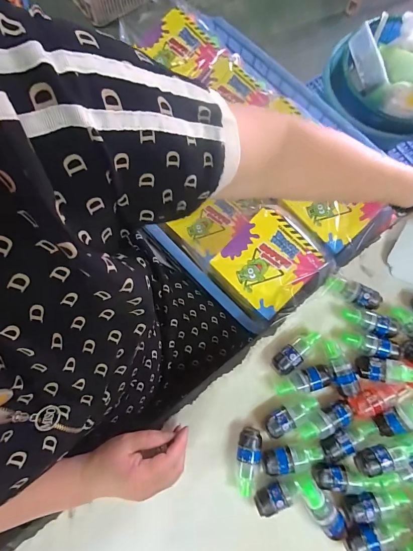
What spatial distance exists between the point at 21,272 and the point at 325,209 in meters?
0.46

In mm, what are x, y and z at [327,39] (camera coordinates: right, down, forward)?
(529, -1029, 1342)

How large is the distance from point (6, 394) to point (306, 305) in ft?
1.24

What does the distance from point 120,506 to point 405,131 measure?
3.340 feet

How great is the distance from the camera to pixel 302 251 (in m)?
0.47

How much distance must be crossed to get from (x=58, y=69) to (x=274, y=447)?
441 millimetres

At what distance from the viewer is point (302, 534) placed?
382 millimetres

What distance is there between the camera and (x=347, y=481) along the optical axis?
1.249ft

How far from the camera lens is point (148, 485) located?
0.35 m

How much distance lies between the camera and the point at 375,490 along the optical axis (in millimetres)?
381

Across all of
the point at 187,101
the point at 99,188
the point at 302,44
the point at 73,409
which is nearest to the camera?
the point at 99,188

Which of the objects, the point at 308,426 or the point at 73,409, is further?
the point at 308,426

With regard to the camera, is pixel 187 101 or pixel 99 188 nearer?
pixel 99 188

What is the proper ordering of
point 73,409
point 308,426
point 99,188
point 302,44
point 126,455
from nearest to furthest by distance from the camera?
point 99,188 < point 73,409 < point 126,455 < point 308,426 < point 302,44

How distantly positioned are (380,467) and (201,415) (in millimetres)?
225

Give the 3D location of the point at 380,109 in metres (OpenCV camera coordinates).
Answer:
(0.445, -0.424, 0.789)

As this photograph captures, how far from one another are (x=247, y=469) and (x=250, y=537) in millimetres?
84

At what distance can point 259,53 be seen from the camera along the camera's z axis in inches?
24.45

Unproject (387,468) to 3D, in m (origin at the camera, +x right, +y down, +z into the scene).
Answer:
(0.216, 0.230, 0.367)

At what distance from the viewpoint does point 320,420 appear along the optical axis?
1.312ft

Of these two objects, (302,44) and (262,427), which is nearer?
(262,427)

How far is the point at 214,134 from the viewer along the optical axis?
23.4 cm

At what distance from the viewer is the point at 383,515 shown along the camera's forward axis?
37.0 cm
